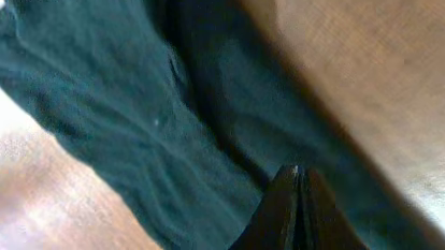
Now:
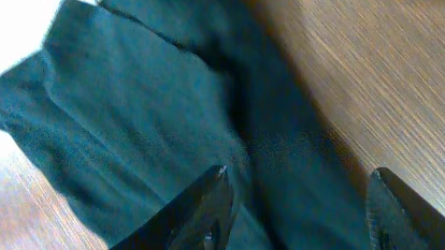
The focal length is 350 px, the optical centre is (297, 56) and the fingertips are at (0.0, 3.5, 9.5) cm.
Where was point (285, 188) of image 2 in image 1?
[221, 87]
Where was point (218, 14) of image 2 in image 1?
out of view
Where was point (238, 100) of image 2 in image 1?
[169, 12]
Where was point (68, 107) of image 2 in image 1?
[37, 50]
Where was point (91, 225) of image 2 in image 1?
[78, 155]
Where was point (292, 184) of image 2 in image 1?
[227, 82]
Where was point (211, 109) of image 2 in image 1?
[149, 25]
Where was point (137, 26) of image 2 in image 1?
out of view
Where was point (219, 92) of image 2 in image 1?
[153, 8]
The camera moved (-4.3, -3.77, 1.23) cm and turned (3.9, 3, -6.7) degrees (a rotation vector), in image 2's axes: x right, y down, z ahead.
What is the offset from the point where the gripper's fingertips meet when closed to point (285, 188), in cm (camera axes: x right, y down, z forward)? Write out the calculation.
Match in image 1: (221, 87)
Lens distortion: small
Without the rotation = (221, 87) rotated by (-3.9, -3, 6.7) degrees = (196, 101)
Disparity in x = 196 - 285 = -89 px
Pixels from centre = 196 - 297 = -101 px
Depth = (focal length · move right - pixels from centre · move ahead) / disparity = (350 · (-4.3) - (-101) · 1.23) / (-89) = (-1505 - (-124.23)) / (-89) = -1380.77 / (-89) = 15.5 cm
Right of the camera = (x - centre x) · depth / focal length = (285 - 297) · 15.5 / 350 = -0.5 cm
Down from the camera = (y - centre y) · depth / focal length = (188 - 56) · 15.5 / 350 = 5.8 cm
Offset = (right, down, depth) - fingertips = (-0.5, 5.8, 15.5) - (0.0, 3.5, 9.5) = (-0.5, 2.3, 6.0) cm
Is that point where the fingertips would close? no
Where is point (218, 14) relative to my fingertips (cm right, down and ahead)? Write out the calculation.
Match in image 1: out of view, so can't triangulate
Estimated depth ≈ 15.7 cm
Right of the camera = (x - centre x) · depth / focal length = (218 - 297) · 15.7 / 350 = -3.5 cm
Down from the camera = (y - centre y) · depth / focal length = (14 - 56) · 15.7 / 350 = -1.9 cm
Offset = (right, down, depth) - fingertips = (-3.5, -1.9, 15.7) - (0.0, 3.5, 9.5) = (-3.5, -5.4, 6.2) cm
Is that point where the fingertips would close? no
